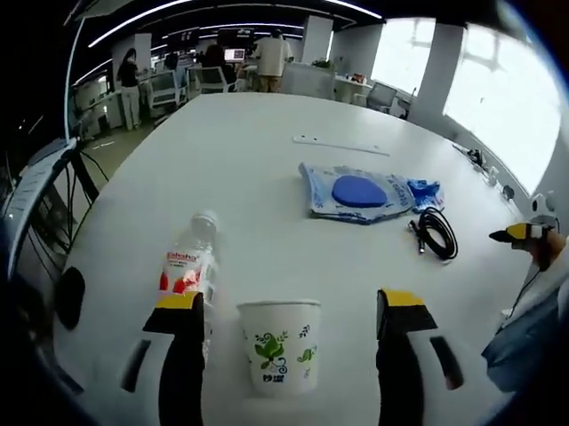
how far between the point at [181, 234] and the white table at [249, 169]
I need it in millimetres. 202
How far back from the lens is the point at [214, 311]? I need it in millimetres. 170
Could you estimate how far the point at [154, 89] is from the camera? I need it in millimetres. 1691
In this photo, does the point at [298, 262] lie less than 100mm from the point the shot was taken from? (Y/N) N
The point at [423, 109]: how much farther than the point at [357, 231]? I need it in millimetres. 1789
